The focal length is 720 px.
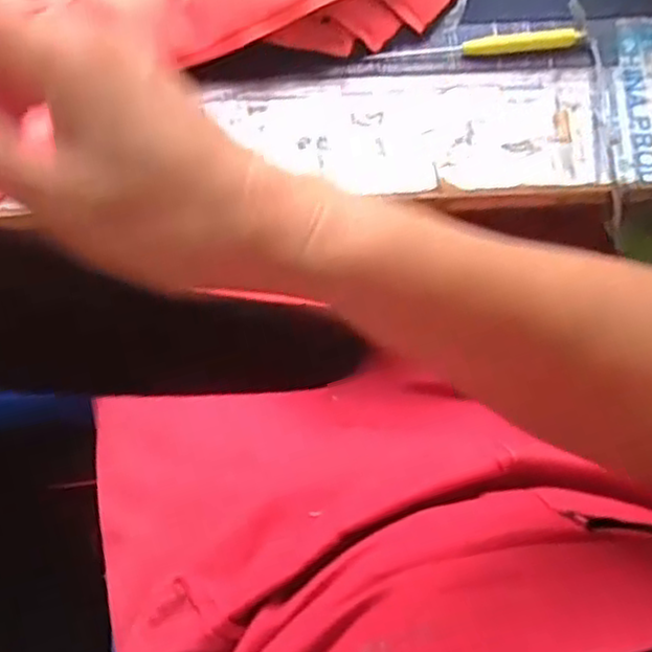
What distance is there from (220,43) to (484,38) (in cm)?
17.8

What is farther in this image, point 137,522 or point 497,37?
point 497,37

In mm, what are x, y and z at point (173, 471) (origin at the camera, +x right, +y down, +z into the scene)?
(-103, 98, 470)

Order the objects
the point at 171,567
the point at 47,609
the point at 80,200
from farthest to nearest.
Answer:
the point at 47,609, the point at 171,567, the point at 80,200

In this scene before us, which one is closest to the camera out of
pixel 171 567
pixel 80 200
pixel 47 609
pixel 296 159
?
pixel 80 200

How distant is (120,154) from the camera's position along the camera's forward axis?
0.200 metres

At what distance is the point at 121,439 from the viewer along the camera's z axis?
19.63 inches

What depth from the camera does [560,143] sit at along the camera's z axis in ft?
1.665

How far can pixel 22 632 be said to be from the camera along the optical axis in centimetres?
110.3

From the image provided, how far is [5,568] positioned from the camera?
1104 mm

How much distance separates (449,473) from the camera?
437 millimetres

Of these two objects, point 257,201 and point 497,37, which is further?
point 497,37

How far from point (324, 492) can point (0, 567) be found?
0.893m

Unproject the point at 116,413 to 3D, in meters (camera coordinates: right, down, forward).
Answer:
(-0.153, 0.064, 0.506)

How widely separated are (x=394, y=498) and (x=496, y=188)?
21.2 centimetres

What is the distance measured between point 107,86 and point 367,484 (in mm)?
306

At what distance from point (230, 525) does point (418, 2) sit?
0.370 metres

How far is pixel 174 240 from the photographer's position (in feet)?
0.699

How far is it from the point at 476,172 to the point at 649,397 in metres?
0.239

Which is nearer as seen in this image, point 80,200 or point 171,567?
point 80,200

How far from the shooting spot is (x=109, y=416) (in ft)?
1.672

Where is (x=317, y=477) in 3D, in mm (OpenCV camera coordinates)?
(-7, 95, 448)

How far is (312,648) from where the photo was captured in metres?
0.355
